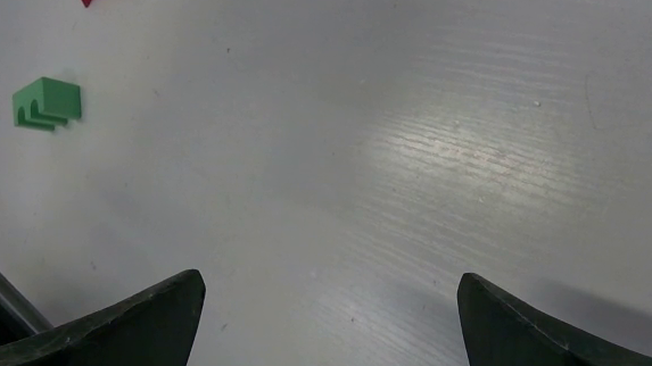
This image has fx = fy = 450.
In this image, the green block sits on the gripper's left.
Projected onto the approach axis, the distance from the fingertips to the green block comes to 9 inches.
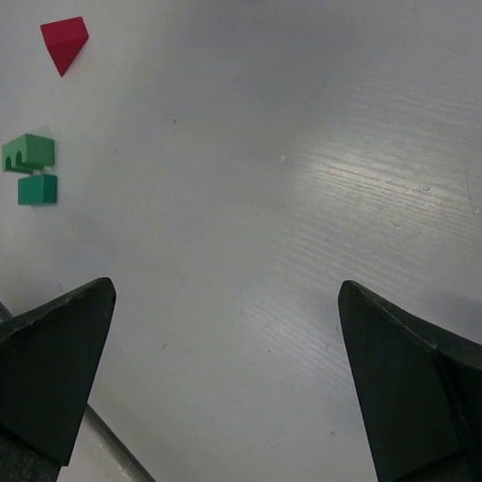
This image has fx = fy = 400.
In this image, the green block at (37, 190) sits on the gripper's left.
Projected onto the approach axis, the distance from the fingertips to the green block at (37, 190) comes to 9 inches.
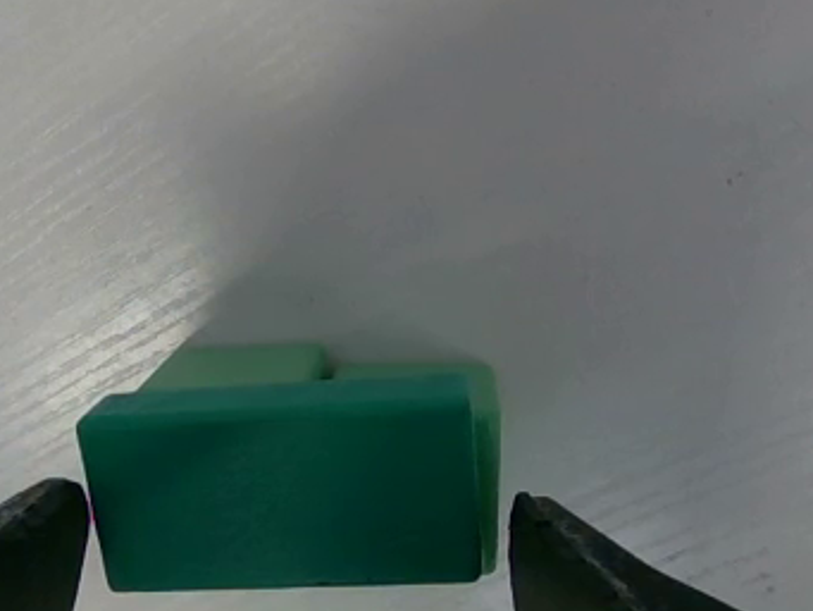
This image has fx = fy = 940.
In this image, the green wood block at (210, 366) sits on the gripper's left.
